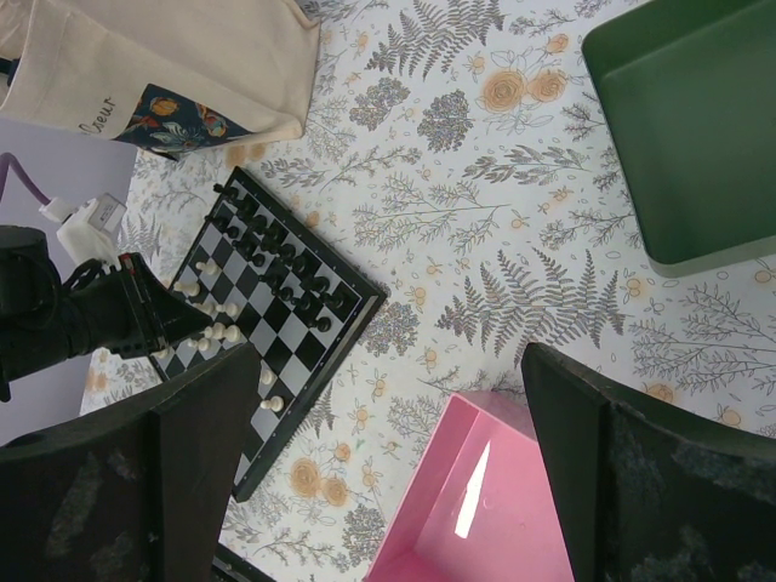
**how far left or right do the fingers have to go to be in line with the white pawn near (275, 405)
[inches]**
4.7 inches to the left

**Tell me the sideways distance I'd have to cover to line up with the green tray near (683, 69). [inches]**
8.7 inches to the right

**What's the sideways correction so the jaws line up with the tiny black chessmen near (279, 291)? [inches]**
4.7 inches to the left

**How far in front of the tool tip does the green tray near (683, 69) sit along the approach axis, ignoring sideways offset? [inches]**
~10.9 inches

